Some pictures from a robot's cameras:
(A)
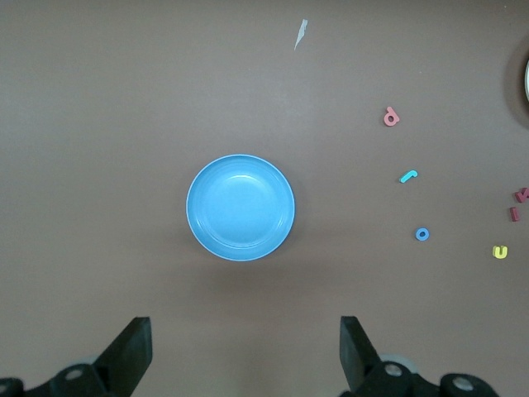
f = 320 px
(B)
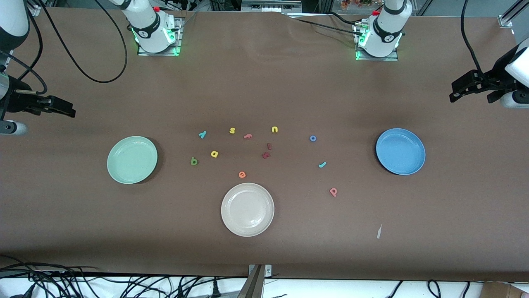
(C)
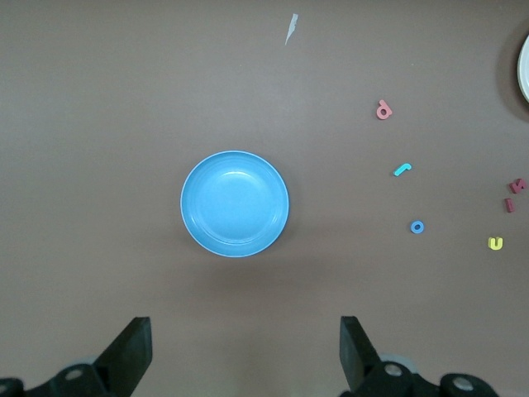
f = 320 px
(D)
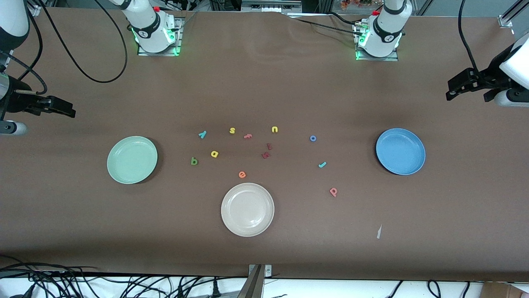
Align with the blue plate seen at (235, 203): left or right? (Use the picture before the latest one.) left
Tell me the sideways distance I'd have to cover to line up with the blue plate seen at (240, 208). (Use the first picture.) left: 0.040 metres
